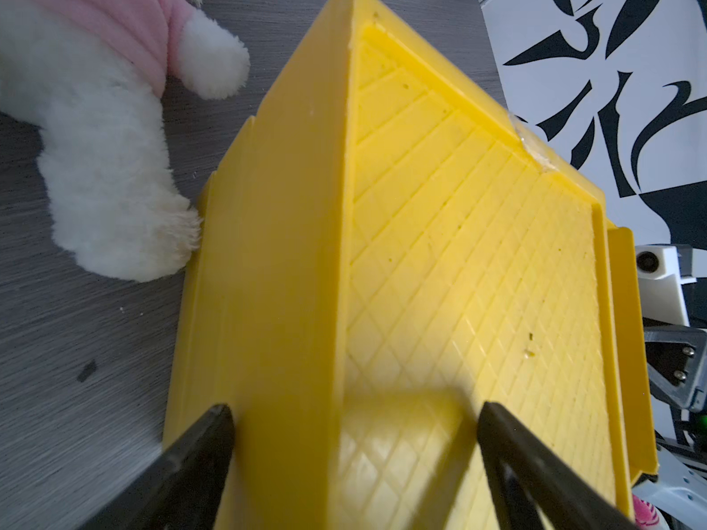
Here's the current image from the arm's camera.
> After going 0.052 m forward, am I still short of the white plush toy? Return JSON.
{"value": true}
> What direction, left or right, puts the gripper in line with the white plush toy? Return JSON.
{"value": "left"}
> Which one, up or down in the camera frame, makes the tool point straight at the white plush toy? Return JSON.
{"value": "up"}
